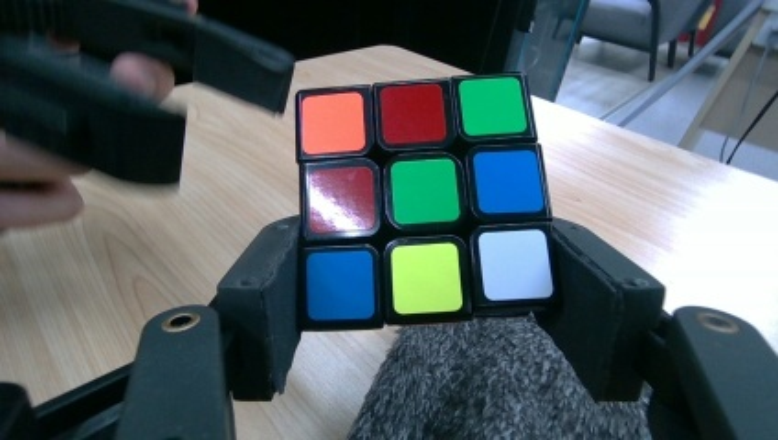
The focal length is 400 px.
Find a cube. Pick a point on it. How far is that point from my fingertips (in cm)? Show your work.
Where the fingertips would meet: at (419, 243), depth: about 11.2 cm
Cube: at (422, 193), depth: about 8.3 cm
Ahead = object depth - fingertip depth = 8.3 - 11.2 = -2.9 cm
Right of the fingertips: about -0.2 cm
Down from the fingertips: about -1.2 cm
Distance = sqrt(ahead^2 + right^2 + down^2) = sqrt((-2.9)^2 + (-0.2)^2 + (-1.2)^2) = 3.1 cm
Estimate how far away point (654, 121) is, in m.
1.675
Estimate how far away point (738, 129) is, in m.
1.225
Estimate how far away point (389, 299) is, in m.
0.078
